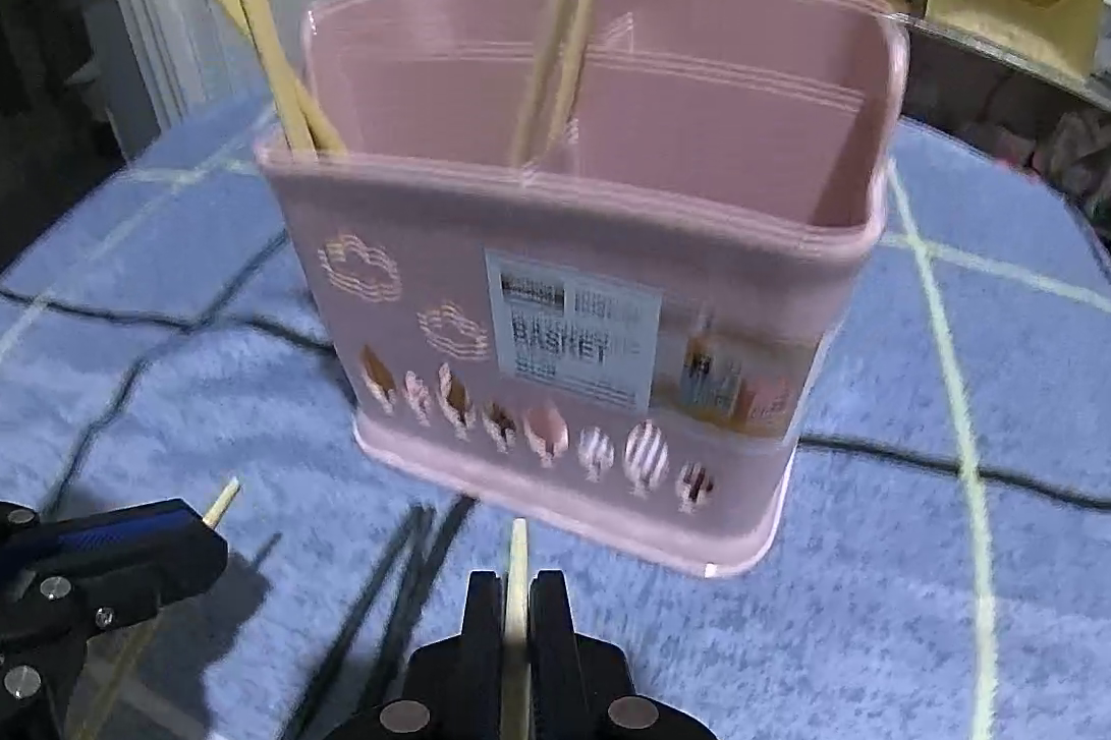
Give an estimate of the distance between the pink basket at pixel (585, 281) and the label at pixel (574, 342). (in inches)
I get 0.7 inches.
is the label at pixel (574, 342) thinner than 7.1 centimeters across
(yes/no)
Yes.
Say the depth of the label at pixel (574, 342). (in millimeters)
About 136 millimeters.
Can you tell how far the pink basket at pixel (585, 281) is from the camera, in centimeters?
Depth: 12.1 centimeters.
